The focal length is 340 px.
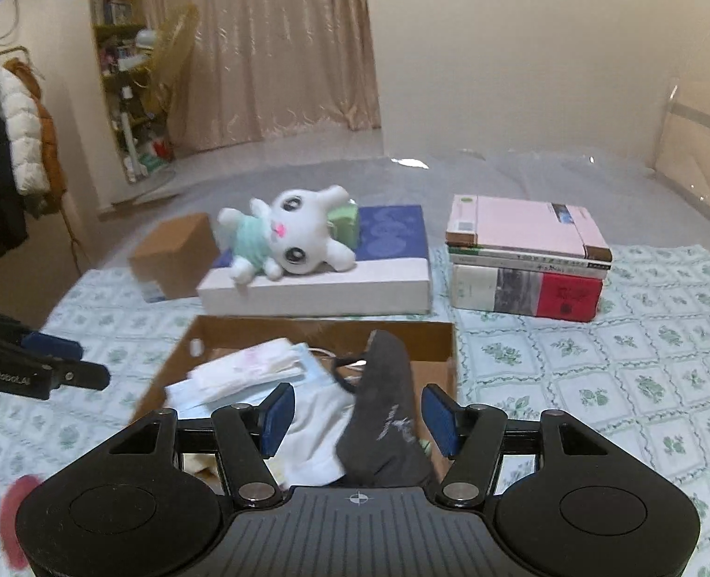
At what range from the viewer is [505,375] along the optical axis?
0.379m

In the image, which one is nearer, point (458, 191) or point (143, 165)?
point (458, 191)

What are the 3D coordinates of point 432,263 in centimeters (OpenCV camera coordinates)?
(13.4, -4.3, 59.7)

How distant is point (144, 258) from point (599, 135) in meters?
1.557

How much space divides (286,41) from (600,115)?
1645 millimetres

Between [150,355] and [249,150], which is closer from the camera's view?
[150,355]

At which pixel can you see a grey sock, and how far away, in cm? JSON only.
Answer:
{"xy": [387, 405], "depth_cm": 28.2}

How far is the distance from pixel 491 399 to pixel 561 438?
1.041 ft

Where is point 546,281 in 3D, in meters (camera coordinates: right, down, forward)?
(0.261, -0.012, 0.427)

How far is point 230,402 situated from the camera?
0.338 meters

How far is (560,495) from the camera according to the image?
48 mm

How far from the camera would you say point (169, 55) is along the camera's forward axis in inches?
48.02

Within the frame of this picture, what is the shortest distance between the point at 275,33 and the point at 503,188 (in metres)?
1.639

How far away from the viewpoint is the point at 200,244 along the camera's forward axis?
646 mm

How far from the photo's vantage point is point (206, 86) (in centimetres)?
177.8

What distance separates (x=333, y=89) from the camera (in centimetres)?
176.7

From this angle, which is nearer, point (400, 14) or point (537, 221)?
point (537, 221)

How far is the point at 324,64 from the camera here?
168.5 cm
